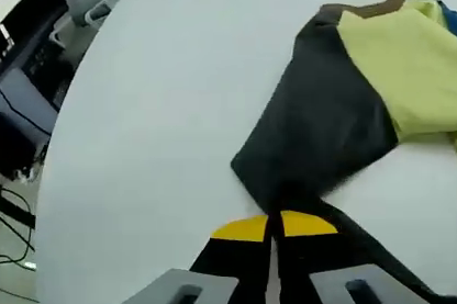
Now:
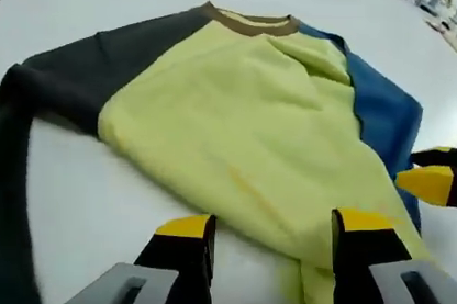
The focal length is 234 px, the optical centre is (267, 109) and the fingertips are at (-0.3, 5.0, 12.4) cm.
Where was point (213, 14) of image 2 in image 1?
[342, 7]
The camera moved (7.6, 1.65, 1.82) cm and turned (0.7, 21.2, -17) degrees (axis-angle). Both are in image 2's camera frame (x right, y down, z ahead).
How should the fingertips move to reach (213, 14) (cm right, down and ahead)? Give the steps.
Match in image 1: (342, 7)
Lens distortion: too large to triangulate
Estimated depth ≈ 25.9 cm
Right of the camera ≈ -6.5 cm
Down from the camera ≈ -11.4 cm
From the fingertips = (right, down, depth) − fingertips = (-6.5, -11.4, 25.9) − (-0.3, 5.0, 12.4) = (-6.2, -16.4, 13.5) cm
Between the fingers? no
